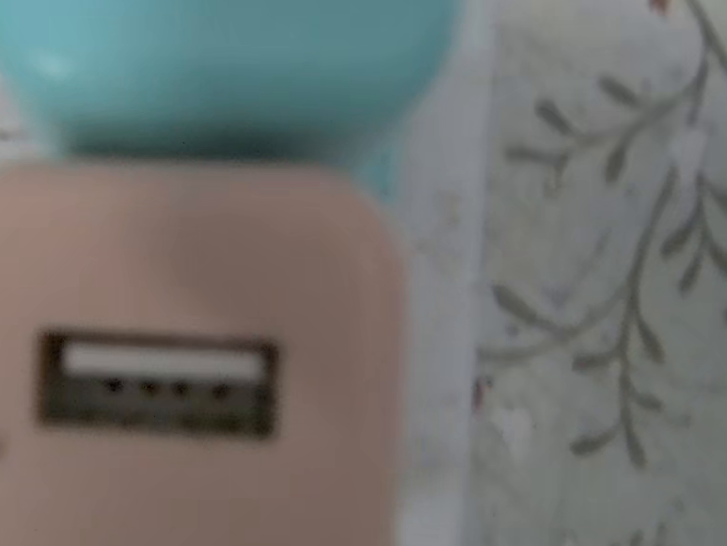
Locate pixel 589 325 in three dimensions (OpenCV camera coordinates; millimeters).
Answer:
(35, 9, 127)

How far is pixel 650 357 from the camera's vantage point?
0.130 m

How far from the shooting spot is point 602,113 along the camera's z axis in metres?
0.131

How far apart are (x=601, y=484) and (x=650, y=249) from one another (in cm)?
3.8

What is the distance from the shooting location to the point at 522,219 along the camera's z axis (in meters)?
0.125

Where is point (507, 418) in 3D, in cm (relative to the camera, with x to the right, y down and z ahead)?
(2.2, 2.4, 12.1)

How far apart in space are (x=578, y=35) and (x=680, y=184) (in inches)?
1.15

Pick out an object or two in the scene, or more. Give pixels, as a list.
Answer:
- pink adapter [160, 538]

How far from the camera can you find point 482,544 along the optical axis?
118 millimetres

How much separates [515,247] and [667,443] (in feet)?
0.134

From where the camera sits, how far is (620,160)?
0.431 feet

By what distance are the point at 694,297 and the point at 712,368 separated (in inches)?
0.46

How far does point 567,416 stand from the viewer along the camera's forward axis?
0.125 metres

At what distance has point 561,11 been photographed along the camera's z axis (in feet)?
0.427

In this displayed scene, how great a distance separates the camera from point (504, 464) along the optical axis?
0.121m
